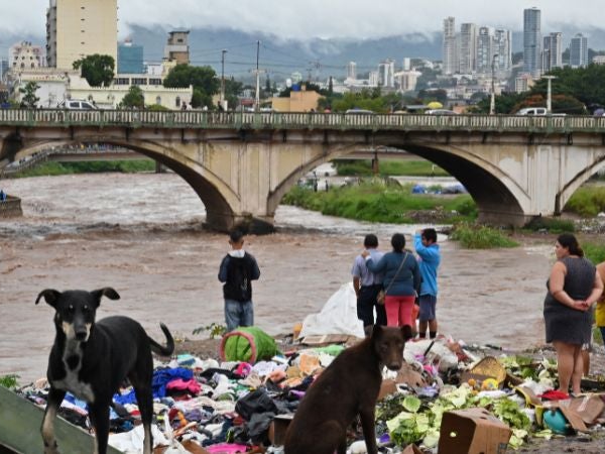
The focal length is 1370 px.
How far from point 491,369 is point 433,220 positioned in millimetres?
43584

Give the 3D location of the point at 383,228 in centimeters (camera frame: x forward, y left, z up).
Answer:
(5346, -318, -6)

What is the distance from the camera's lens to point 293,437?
30.6 feet

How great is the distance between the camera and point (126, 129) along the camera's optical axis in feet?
156

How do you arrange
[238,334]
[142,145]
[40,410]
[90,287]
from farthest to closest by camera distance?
[142,145], [90,287], [238,334], [40,410]

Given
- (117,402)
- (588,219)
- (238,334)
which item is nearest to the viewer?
(117,402)

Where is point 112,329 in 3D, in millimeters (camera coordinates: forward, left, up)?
(8980, 1246, -671)

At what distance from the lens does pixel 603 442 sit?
36.6ft

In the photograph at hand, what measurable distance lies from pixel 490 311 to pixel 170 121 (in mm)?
22378

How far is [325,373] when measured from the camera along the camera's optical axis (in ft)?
31.7

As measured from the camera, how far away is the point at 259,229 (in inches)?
1902

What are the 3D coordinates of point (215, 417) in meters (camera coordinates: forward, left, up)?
(11.87, 0.76, -1.65)

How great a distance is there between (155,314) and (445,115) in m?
25.0

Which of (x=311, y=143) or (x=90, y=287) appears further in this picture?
(x=311, y=143)

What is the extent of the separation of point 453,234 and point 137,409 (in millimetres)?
36305

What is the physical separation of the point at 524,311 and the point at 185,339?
934 cm

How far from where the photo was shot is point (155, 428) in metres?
11.0

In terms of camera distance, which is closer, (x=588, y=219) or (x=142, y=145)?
(x=142, y=145)

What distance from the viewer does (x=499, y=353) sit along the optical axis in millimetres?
16825

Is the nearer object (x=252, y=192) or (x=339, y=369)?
(x=339, y=369)

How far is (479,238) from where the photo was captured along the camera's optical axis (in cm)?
4495

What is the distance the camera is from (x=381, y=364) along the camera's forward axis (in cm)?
970

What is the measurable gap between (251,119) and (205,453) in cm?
3888
